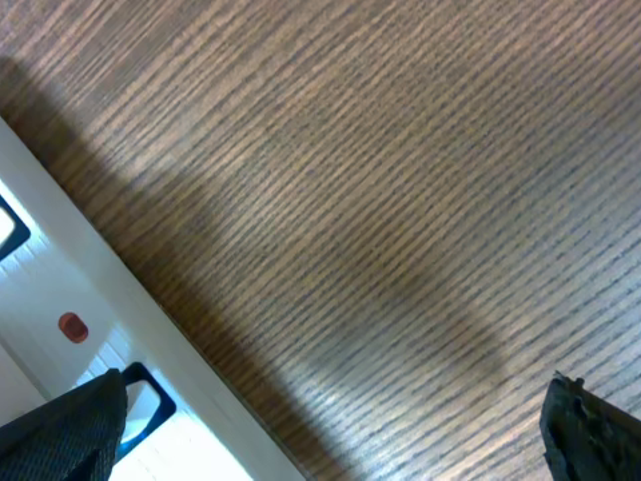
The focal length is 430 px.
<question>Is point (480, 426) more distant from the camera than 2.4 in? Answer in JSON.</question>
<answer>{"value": true}</answer>
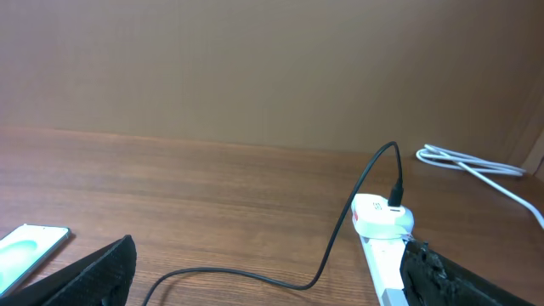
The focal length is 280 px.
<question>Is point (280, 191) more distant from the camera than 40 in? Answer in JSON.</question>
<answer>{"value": false}</answer>
